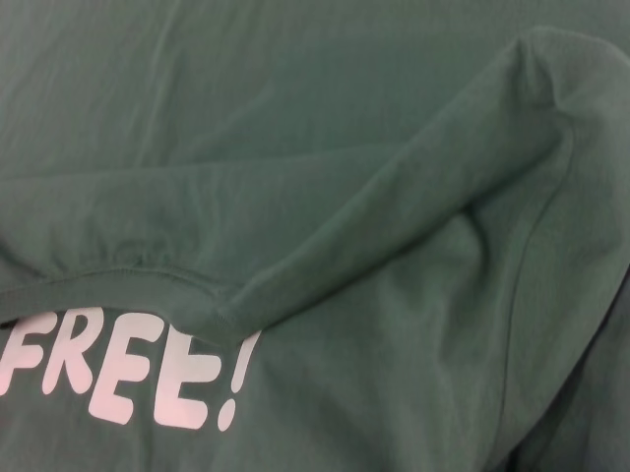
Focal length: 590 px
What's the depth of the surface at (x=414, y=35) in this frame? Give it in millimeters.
299 mm
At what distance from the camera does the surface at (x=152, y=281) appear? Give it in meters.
0.309 m
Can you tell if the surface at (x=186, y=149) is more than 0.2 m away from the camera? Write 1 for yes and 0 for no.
1
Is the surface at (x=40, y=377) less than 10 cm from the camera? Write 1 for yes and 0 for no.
0
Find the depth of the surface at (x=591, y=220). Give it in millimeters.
223 mm
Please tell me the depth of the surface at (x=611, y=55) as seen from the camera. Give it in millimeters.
208 mm
